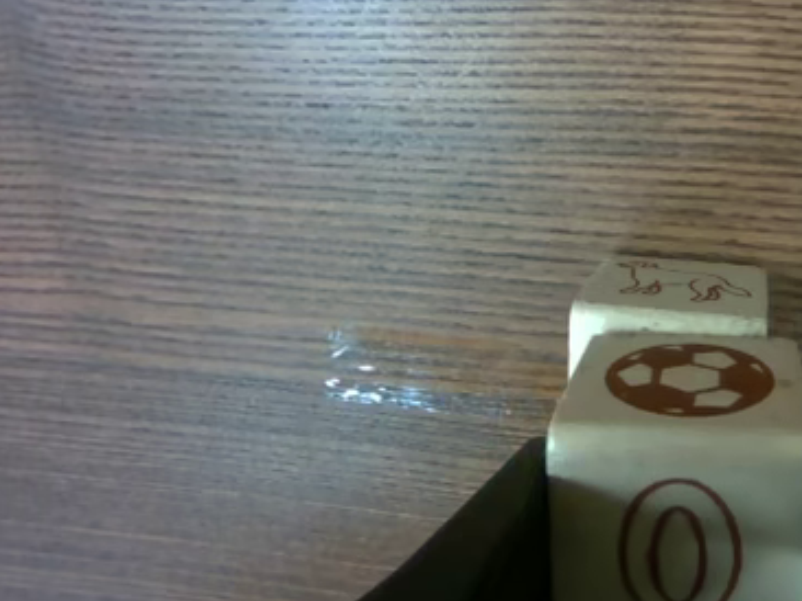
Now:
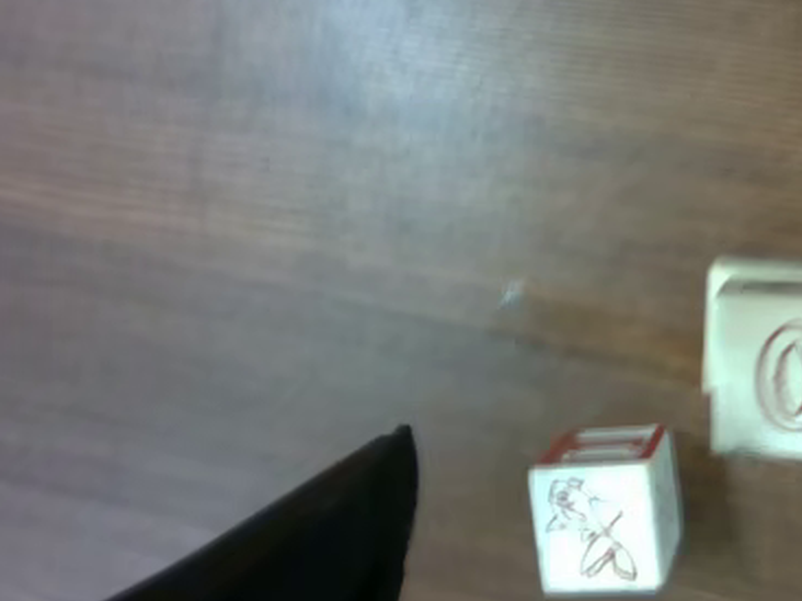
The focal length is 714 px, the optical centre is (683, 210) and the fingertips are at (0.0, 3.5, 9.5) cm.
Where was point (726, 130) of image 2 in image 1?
[590, 83]
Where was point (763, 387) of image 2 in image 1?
[632, 570]
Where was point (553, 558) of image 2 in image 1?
out of view
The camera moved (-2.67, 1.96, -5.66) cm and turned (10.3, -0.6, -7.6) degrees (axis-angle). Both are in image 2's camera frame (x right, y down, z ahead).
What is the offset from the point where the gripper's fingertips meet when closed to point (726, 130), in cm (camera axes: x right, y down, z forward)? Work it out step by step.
Match in image 1: (590, 83)
Lens distortion: small
Without the rotation = (590, 83) rotated by (-10.3, 0.6, 7.6) degrees = (608, 202)
Parallax in x = 608 - 726 = -118 px
Pixels from centre = 608 - 683 = -75 px
Depth = (focal length * move right - pixels from centre * move ahead) / parallax = (714 * (-2.67) - (-75) * (-5.66)) / (-118) = (-1906.38 - 424.5) / (-118) = -2330.88 / (-118) = 19.8 cm
Right of the camera = (x - centre x) * depth / focal length = (726 - 683) * 19.8 / 714 = 1.2 cm
Down from the camera = (y - centre y) * depth / focal length = (130 - 210) * 19.8 / 714 = -2.2 cm
Offset = (right, down, depth) - fingertips = (1.2, -2.2, 19.8) - (0.0, 3.5, 9.5) = (1.2, -5.7, 10.3) cm
If I closed now, would that point be between the fingertips? no
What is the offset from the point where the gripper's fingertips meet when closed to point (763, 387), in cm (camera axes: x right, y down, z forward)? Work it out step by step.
Match in image 1: (632, 570)
Lens distortion: small
Without the rotation = (632, 570) rotated by (-10.3, 0.6, 7.6) degrees = (572, 737)
Parallax in y = 737 - 387 = 350 px
Pixels from centre = 737 - 210 = 527 px
Depth = (focal length * move down - pixels from centre * move ahead) / parallax = (714 * 1.96 - 527 * (-5.66)) / 350 = (1399.44 - (-2982.82)) / 350 = 4382.26 / 350 = 12.5 cm
Right of the camera = (x - centre x) * depth / focal length = (763 - 683) * 12.5 / 714 = 1.4 cm
Down from the camera = (y - centre y) * depth / focal length = (387 - 210) * 12.5 / 714 = 3.1 cm
Offset = (right, down, depth) - fingertips = (1.4, 3.1, 12.5) - (0.0, 3.5, 9.5) = (1.4, -0.4, 3.0) cm
If I closed now, would that point be between the fingertips? no
